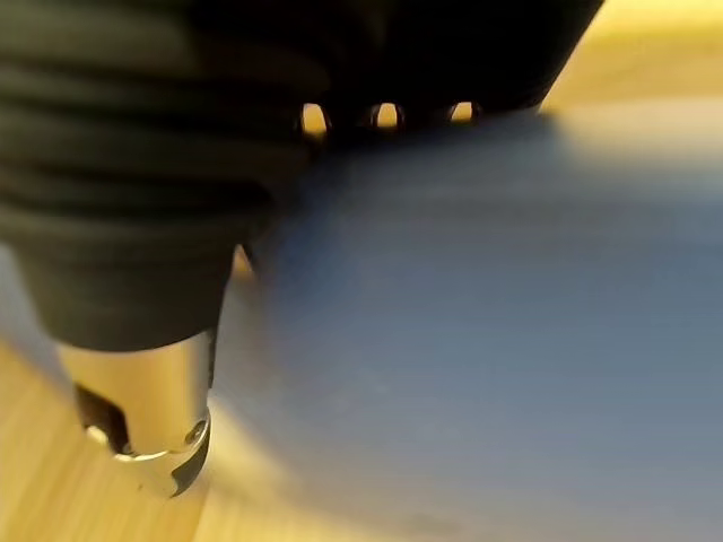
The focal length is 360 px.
distance from camera to the point at (x=261, y=217): 2.4 inches.
the point at (x=383, y=127) distance from viewpoint: 4.1 inches.
the point at (x=267, y=442) camera range: 6.6 inches.
depth to the point at (x=608, y=443): 3.6 inches.
